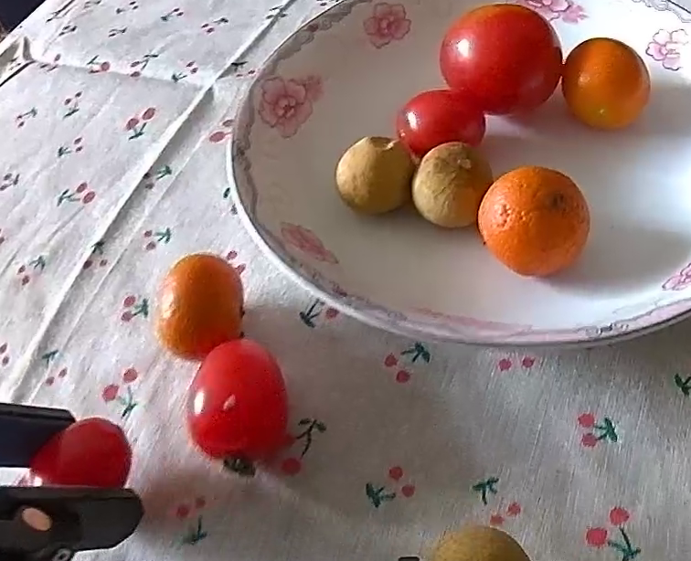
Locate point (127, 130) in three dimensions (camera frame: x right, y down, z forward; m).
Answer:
(-0.100, -0.070, 0.294)

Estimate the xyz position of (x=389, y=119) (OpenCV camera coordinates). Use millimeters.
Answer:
(15, -62, 255)

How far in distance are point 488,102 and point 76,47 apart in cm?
24.1

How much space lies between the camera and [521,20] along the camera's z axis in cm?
22.1

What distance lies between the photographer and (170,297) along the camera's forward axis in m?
0.202

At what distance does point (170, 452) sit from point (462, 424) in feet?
0.296

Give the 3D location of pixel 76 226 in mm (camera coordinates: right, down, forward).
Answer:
(-111, -26, 267)

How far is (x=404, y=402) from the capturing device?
0.650 ft

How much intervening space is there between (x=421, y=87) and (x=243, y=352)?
133 mm

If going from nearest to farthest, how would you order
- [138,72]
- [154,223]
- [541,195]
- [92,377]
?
[541,195], [92,377], [154,223], [138,72]

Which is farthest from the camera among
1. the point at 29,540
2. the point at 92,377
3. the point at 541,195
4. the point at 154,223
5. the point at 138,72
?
the point at 138,72

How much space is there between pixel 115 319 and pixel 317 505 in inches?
4.09

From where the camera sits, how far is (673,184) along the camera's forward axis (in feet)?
0.703

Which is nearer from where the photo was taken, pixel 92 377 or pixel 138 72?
pixel 92 377

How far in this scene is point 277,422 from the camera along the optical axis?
0.183 meters

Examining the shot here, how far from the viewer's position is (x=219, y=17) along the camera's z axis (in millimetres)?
335

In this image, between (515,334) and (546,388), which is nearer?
(515,334)

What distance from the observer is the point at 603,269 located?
0.198 m

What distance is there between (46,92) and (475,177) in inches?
9.51

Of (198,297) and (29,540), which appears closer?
(29,540)

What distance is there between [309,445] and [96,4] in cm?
32.2

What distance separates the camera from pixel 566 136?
0.236m

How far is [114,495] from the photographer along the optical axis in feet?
0.543
